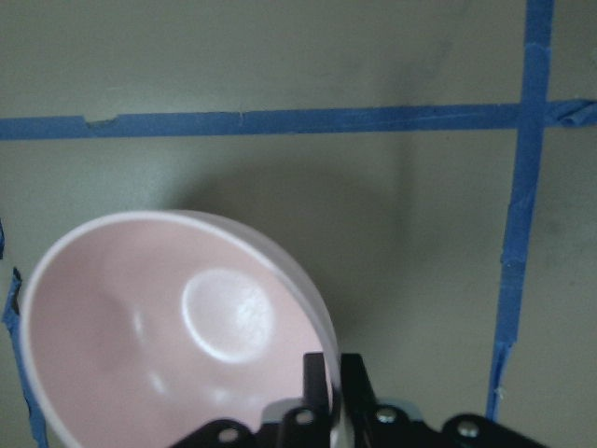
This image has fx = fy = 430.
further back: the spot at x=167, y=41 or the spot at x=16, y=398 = the spot at x=16, y=398
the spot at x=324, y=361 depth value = 153 mm
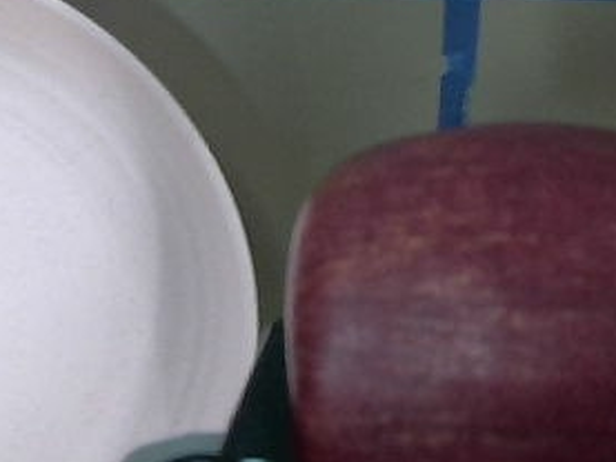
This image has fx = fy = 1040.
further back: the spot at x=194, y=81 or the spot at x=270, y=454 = the spot at x=194, y=81
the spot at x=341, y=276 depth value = 144 mm
